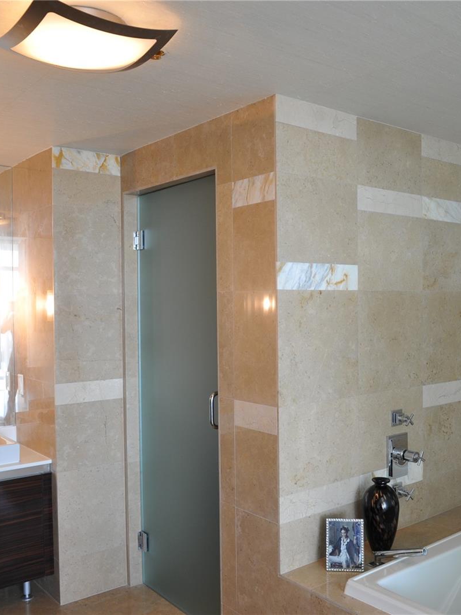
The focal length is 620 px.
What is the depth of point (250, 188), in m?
2.492
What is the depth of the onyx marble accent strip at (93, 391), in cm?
323.3
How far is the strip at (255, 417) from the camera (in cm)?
247.3
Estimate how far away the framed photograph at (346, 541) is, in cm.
244.1
